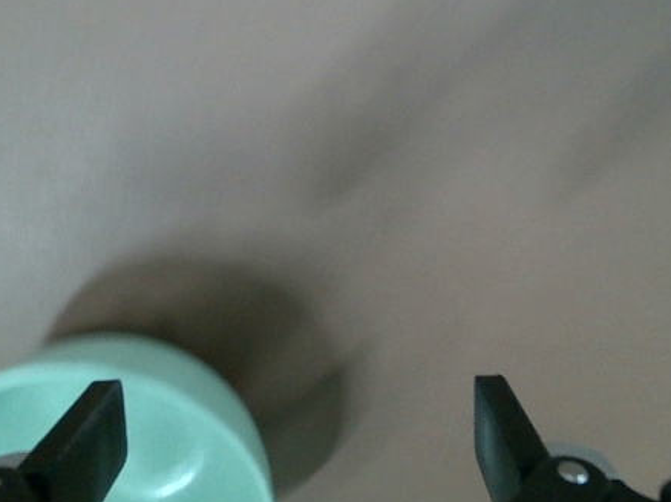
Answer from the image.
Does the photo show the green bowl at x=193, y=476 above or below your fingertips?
Below.
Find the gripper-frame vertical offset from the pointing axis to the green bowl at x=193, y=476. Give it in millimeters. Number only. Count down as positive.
79
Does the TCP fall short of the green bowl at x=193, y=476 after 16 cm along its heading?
Nope.
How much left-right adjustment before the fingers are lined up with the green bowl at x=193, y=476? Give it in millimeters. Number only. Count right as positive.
-51
